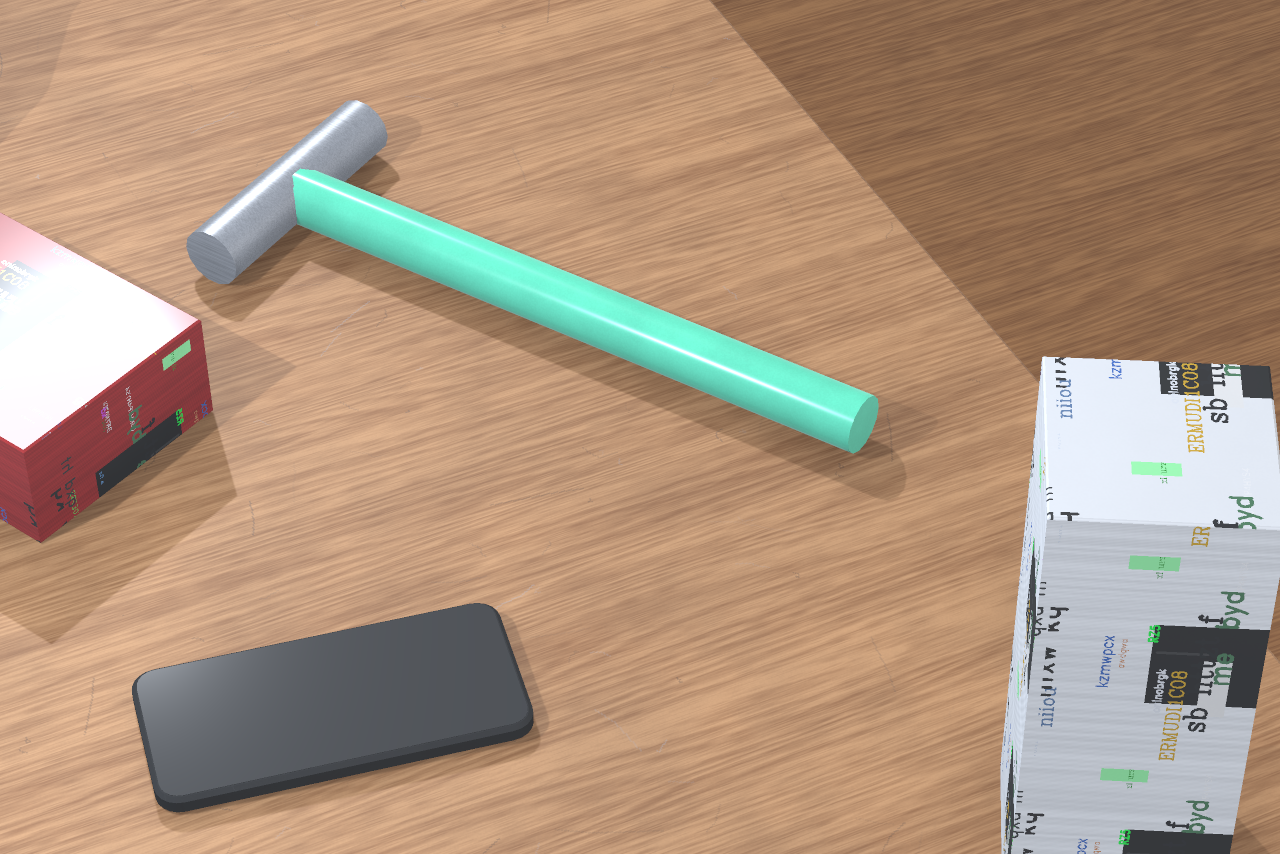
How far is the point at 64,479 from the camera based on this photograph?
1.24 metres

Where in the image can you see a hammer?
(510,281)

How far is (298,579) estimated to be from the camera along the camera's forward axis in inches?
48.29

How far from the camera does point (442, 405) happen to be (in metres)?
1.30

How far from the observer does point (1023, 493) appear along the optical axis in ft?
4.13

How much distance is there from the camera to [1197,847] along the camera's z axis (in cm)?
105.9

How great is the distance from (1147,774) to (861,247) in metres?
0.39

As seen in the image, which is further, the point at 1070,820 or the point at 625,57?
the point at 625,57

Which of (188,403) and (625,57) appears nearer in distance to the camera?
(188,403)

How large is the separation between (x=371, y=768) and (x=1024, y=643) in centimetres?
25.4

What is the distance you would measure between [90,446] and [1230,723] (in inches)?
18.56

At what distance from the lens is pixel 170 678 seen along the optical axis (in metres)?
1.18

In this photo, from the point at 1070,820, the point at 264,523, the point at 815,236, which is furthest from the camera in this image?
the point at 815,236

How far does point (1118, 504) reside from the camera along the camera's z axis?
966mm

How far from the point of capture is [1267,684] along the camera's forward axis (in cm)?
118.1

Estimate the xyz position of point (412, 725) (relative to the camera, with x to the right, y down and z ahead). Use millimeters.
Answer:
(-83, 109, 1159)

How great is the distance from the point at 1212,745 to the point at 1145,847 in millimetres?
55

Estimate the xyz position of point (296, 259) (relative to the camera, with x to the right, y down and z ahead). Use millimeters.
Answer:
(-149, -73, 1371)
